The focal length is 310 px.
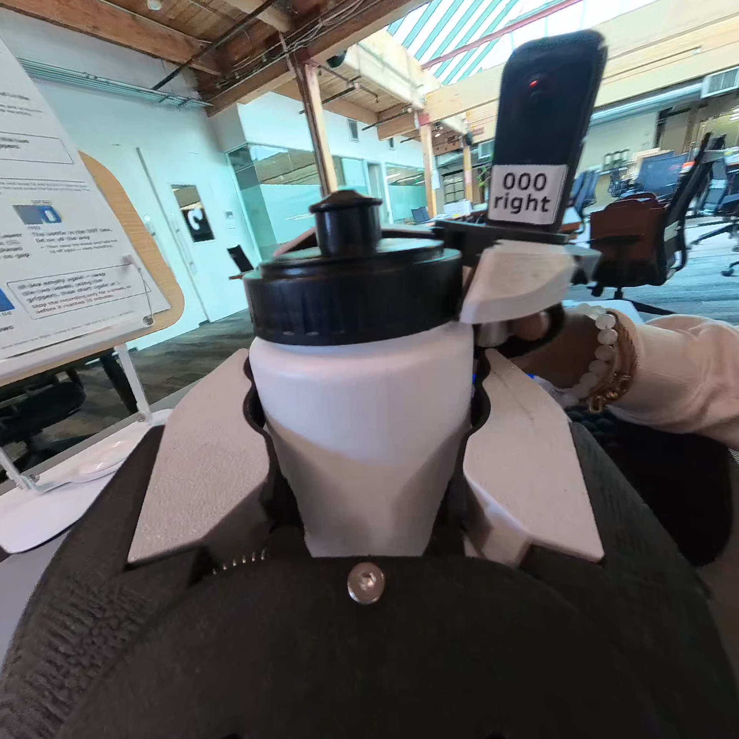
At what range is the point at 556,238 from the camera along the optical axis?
5.77 inches

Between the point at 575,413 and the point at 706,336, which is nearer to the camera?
the point at 706,336

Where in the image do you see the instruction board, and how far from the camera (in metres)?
[60,223], 0.356 metres

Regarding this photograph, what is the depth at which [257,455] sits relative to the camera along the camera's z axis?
76 mm

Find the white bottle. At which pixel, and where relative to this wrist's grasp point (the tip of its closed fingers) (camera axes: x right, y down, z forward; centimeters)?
(361, 420), offset (-0.1, 2.2, -6.6)

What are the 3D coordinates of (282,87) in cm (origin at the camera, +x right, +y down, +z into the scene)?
(-140.3, -453.1, 499.0)

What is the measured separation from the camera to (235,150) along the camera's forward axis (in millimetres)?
4879

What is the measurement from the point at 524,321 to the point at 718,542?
189mm

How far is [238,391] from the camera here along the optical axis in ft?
0.319

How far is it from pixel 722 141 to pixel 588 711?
93.12 inches

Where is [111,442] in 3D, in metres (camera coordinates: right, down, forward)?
(-0.369, 0.104, 0.444)

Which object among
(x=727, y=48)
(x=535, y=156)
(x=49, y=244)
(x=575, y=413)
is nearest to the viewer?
(x=535, y=156)

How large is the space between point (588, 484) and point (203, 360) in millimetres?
3586

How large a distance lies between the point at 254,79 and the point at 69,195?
5.564m

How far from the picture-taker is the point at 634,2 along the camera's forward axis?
4125mm

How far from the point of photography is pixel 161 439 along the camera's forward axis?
3.17 inches

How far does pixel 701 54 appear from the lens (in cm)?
420.7

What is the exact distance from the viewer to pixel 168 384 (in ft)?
9.029

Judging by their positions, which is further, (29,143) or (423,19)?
(423,19)
